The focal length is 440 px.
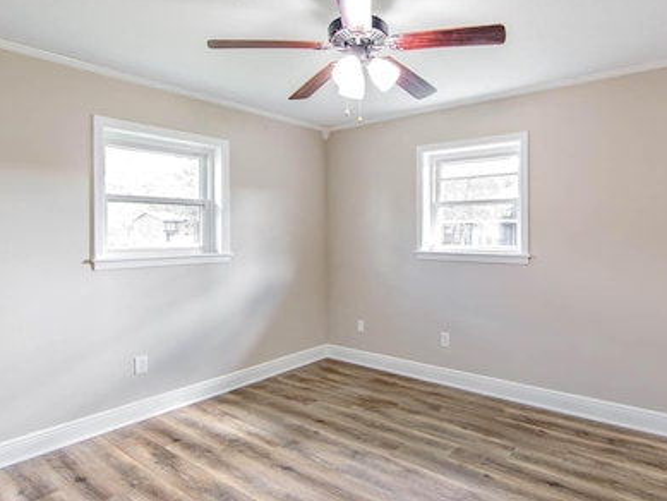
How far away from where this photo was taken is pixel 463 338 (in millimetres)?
3639

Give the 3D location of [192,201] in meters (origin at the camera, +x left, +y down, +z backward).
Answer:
(1.09, -0.40, -3.69)

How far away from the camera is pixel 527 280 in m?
3.26

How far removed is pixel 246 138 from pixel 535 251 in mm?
2574

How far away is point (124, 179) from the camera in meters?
3.34

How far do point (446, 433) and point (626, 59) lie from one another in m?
2.65

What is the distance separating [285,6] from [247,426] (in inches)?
102

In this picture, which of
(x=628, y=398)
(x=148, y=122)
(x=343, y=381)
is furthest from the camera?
(x=343, y=381)

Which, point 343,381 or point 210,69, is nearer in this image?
point 210,69

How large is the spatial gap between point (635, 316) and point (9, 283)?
3.86 meters

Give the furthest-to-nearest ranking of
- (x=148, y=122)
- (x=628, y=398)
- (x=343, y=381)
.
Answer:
(x=343, y=381) > (x=148, y=122) > (x=628, y=398)

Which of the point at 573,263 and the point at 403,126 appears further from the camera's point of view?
the point at 403,126

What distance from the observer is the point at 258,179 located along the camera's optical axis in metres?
4.03

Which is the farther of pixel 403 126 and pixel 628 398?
pixel 403 126

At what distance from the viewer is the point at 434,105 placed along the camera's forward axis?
12.0ft

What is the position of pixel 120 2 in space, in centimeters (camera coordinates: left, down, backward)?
(98, -118, -219)

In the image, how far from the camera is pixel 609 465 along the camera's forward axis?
2360mm

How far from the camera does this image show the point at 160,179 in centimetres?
353

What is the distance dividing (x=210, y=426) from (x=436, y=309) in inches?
77.6

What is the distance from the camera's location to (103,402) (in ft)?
10.4

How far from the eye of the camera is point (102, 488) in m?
2.49

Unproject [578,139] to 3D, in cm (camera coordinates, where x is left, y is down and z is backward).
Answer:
(-176, -79, -295)

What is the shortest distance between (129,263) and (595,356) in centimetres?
331
